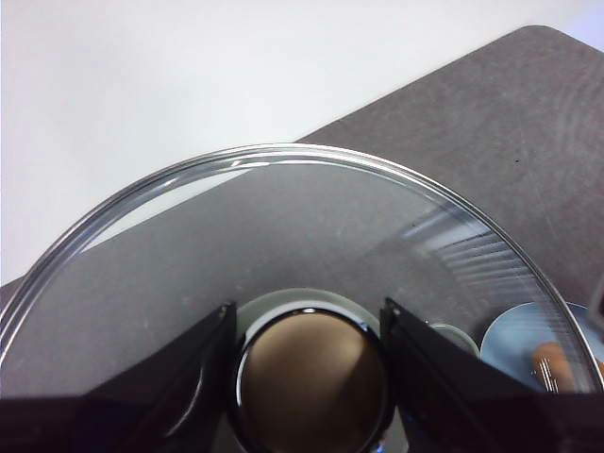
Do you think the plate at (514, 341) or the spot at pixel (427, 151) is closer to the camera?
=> plate at (514, 341)
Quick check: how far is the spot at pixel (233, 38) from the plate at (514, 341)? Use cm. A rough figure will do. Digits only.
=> 56
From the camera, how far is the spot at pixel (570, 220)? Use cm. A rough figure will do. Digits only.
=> 67
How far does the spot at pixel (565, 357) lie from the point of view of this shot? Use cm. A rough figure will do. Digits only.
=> 16
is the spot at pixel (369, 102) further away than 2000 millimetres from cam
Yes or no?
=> no
